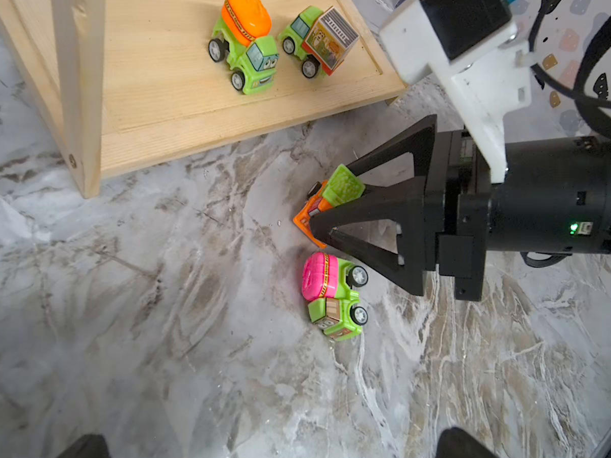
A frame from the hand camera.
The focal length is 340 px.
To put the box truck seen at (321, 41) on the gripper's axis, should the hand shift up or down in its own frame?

up

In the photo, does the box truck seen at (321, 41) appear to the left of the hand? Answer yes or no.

no

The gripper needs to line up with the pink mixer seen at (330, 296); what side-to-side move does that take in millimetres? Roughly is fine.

right: 37 millimeters

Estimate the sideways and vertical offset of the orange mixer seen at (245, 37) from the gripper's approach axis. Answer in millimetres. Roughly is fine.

left: 17 millimeters; up: 105 millimeters

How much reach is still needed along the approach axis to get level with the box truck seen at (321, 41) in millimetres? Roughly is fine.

227 millimeters

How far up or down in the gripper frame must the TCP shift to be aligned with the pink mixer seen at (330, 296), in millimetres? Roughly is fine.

down: 30 millimeters

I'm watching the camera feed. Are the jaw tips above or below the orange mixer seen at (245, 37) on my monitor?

below

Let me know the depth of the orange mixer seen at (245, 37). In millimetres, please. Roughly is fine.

213 millimeters

